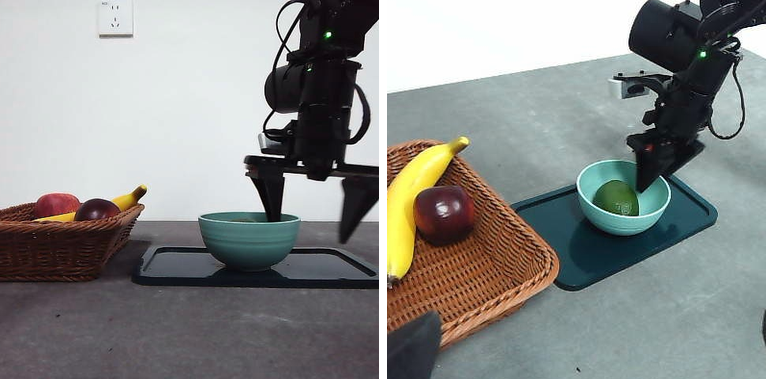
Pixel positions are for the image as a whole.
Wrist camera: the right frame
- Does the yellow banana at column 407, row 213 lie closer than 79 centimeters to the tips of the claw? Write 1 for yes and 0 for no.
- 1
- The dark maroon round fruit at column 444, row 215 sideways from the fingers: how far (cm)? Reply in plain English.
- Approximately 17 centimeters left.
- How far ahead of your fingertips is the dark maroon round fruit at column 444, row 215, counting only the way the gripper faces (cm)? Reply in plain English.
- 34 centimeters in the pointing direction.
